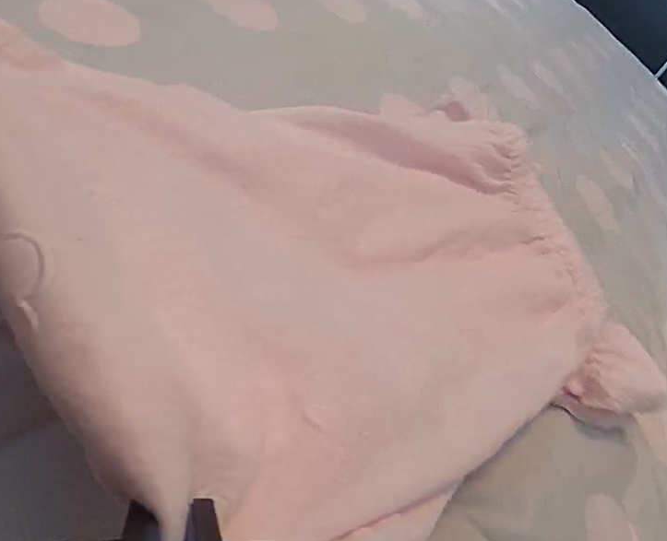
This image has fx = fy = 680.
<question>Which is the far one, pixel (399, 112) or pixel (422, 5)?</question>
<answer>pixel (422, 5)</answer>
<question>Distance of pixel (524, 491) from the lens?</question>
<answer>39.1 centimeters</answer>
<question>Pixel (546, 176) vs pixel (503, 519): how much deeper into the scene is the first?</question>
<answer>31.9 centimeters</answer>
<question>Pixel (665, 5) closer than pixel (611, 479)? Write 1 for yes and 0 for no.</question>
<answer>0</answer>
